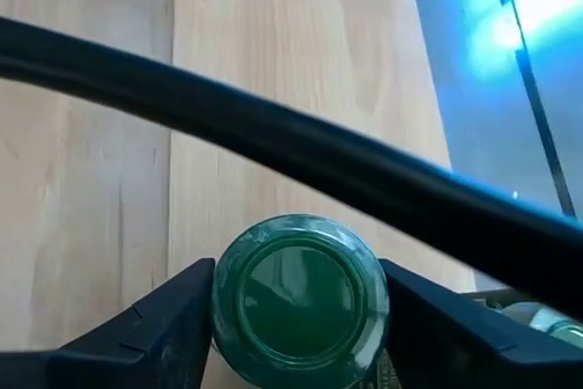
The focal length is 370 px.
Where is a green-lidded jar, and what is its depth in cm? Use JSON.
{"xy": [300, 303], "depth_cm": 8.8}
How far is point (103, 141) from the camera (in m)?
0.25
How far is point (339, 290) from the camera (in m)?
0.09
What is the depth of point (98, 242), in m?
0.23
